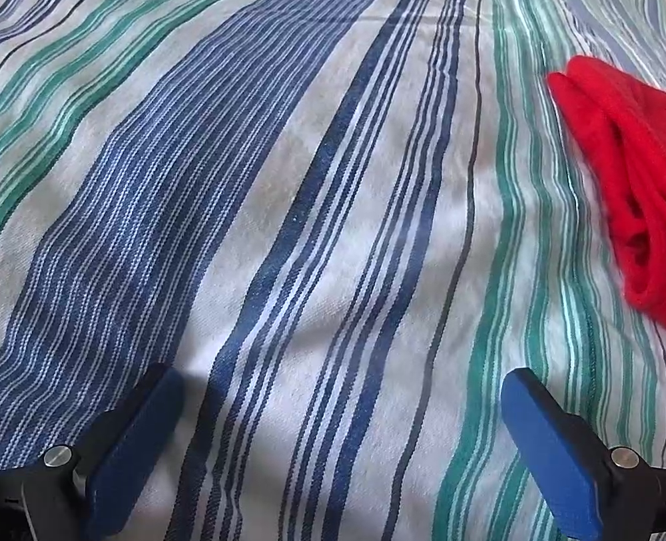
As far as I can tell, the striped bedspread at <247, 215> is 5 inches from the camera.
A straight line from the surface at <567, 184> to the surface at <406, 271> would be 5 inches long.
The depth at the surface at <188, 290> is 4 inches.
